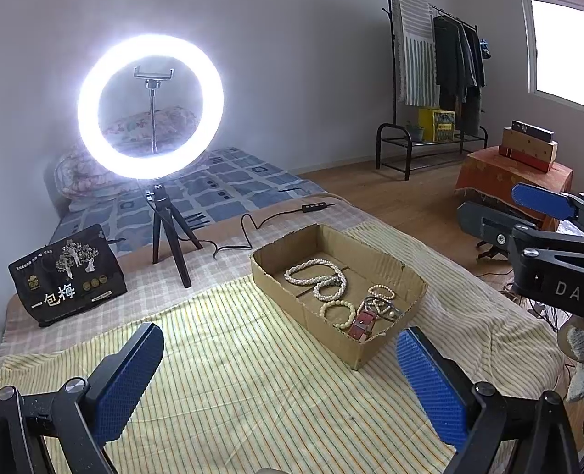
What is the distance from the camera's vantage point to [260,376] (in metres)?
0.34

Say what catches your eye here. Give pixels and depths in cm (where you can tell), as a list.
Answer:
- red strap (362, 322): 33.9 cm
- shallow cardboard box (407, 278): 43.2 cm
- tripod (150, 109)
- long pearl necklace (316, 276)
- black snack bag (68, 274): 42.2 cm

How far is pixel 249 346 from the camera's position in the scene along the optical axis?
1.268 ft

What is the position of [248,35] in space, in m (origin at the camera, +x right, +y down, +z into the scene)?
(-0.258, -1.292, 1.451)

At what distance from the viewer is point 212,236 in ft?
2.22

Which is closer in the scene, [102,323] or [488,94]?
[102,323]

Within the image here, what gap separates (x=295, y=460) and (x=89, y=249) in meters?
0.50

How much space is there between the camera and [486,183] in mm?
1418

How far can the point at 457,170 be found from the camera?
2.15 meters

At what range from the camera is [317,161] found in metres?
2.14

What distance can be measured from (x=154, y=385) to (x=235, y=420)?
0.13 meters

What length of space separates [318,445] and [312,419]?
0.04m

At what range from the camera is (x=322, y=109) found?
1.96 meters

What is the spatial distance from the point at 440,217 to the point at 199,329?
1416 mm

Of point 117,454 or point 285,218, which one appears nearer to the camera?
point 117,454

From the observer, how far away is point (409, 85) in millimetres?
1743

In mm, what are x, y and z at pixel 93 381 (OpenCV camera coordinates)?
(-62, 45, 64)

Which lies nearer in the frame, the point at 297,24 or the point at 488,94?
the point at 297,24
